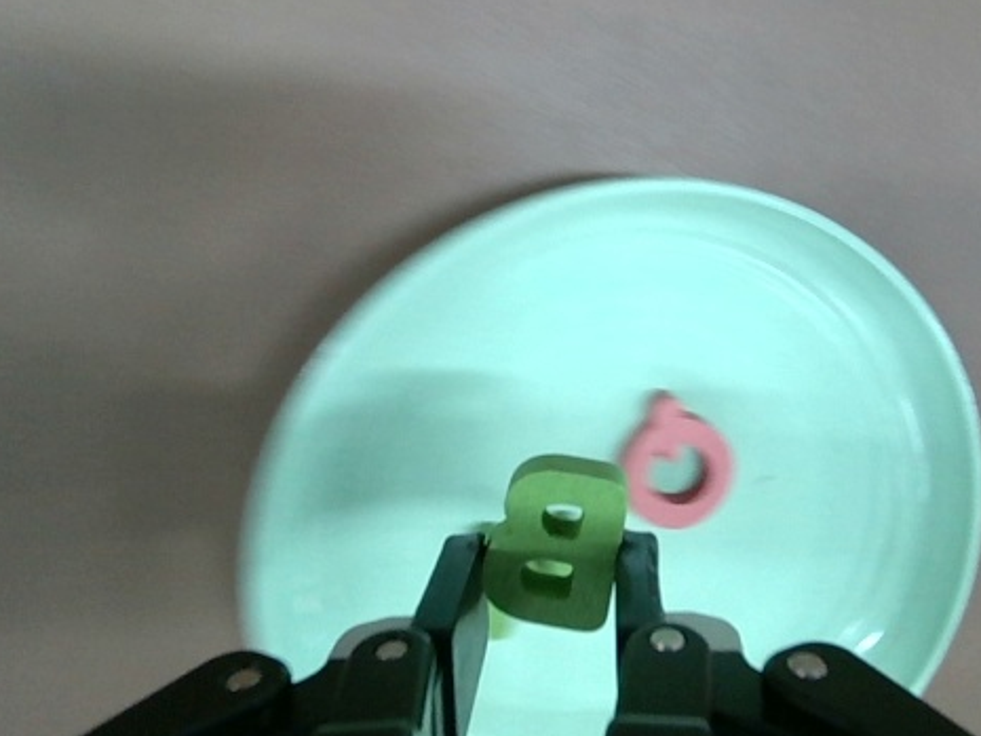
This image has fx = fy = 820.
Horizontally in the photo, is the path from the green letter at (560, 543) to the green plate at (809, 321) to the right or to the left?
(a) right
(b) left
a
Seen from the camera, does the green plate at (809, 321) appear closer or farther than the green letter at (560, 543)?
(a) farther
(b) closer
a
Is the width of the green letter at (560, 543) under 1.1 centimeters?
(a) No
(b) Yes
a
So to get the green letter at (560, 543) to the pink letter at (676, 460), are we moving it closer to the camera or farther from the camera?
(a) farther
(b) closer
a
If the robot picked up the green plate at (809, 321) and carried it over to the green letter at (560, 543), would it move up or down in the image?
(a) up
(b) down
b
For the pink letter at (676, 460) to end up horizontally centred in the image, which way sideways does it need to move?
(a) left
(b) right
a
